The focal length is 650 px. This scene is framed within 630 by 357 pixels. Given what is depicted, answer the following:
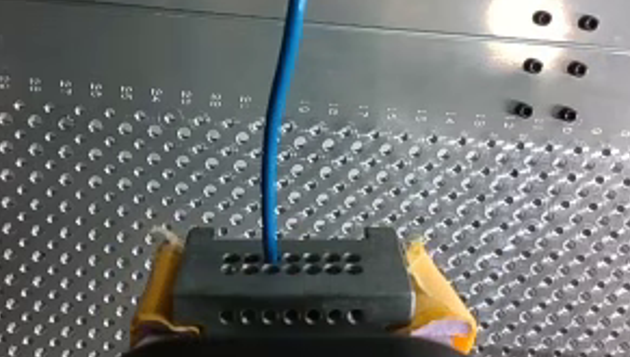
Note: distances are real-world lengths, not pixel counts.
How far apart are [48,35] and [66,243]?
14.7cm

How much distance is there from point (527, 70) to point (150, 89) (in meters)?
0.250

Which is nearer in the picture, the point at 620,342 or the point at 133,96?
the point at 133,96

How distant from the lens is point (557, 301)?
497 millimetres

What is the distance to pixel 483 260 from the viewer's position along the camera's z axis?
1.589 feet

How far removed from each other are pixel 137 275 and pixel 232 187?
10.0 centimetres

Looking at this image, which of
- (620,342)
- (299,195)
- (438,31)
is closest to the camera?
(438,31)

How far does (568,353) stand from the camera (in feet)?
1.677

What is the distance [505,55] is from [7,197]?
0.354 metres

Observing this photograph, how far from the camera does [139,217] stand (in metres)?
0.458

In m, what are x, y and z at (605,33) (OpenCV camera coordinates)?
(0.188, -0.094, 0.436)

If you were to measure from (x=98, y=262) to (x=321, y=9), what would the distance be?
241mm

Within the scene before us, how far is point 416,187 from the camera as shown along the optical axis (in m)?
0.462

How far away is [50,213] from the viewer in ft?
1.488

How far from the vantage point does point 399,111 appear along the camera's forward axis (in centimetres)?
44.5

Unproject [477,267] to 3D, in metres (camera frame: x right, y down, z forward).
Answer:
(0.118, 0.065, 0.485)

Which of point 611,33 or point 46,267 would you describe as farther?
point 46,267

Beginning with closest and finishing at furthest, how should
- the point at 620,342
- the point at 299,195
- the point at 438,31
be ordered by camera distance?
the point at 438,31, the point at 299,195, the point at 620,342

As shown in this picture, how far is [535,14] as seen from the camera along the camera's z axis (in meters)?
0.428

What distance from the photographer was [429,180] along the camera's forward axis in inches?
18.15

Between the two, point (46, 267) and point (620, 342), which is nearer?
point (46, 267)

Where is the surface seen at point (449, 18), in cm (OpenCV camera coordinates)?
(8.7, -10.4, 42.7)
